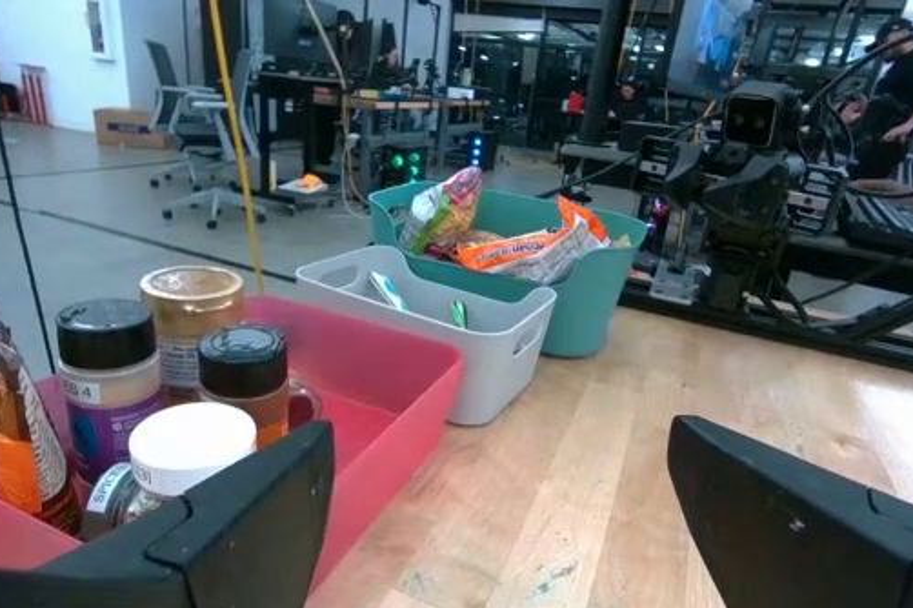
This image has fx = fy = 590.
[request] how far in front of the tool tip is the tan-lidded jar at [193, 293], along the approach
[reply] 22.5 cm
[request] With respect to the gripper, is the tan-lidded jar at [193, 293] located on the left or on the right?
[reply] left
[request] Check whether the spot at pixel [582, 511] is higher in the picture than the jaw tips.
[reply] no
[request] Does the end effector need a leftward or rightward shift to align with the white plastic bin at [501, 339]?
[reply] right
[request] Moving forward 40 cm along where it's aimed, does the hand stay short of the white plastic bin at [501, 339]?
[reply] no
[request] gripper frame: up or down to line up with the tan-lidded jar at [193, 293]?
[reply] down
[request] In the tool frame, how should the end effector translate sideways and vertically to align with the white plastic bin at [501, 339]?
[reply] right by 2.9 cm, down by 8.8 cm
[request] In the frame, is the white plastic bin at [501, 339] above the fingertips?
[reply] yes
